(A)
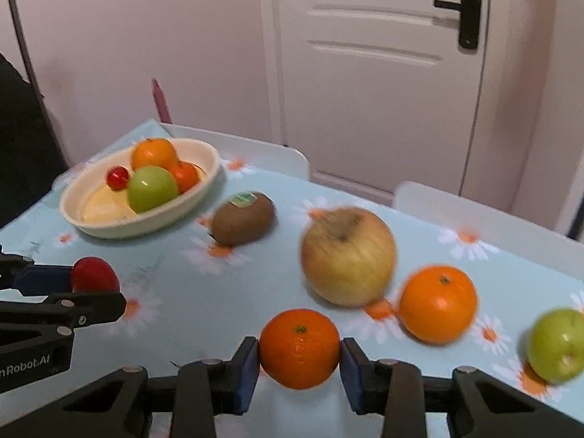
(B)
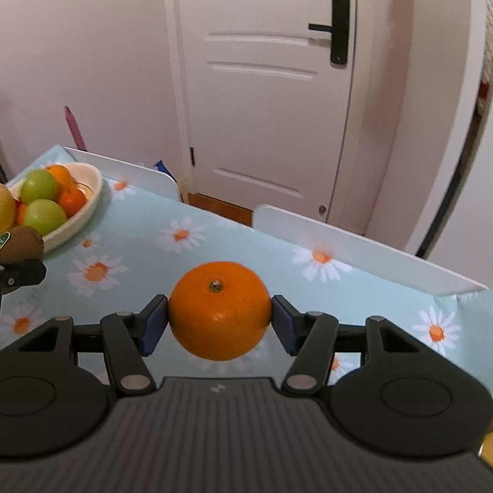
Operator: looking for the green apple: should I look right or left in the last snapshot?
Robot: left
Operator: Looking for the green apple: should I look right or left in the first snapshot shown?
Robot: right
